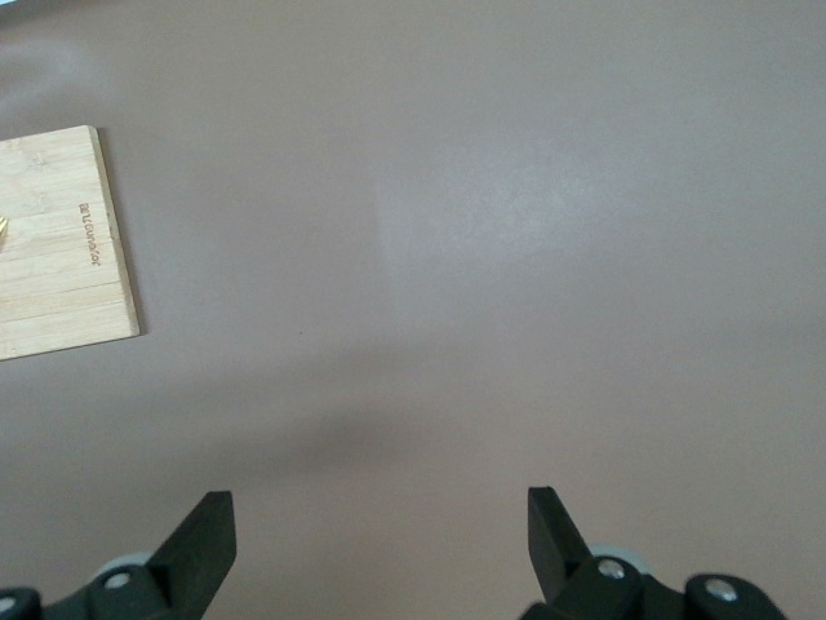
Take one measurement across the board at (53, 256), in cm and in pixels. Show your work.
Physical size ≈ 23.3 cm
Endpoints: (30, 135), (70, 346)
Size in the image = √((70 − 30)² + (346 − 135)²) = 215 px
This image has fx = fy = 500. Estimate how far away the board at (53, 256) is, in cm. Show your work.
Depth = focal length × physical size ÷ size in the image = 500 × 23.3 ÷ 215 = 54.2 cm
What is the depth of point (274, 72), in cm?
54.5
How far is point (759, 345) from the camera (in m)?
0.554
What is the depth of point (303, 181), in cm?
55.4
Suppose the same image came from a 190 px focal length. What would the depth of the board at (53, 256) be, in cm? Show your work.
Depth = focal length × physical size ÷ size in the image = 190 × 23.3 ÷ 215 = 20.6 cm
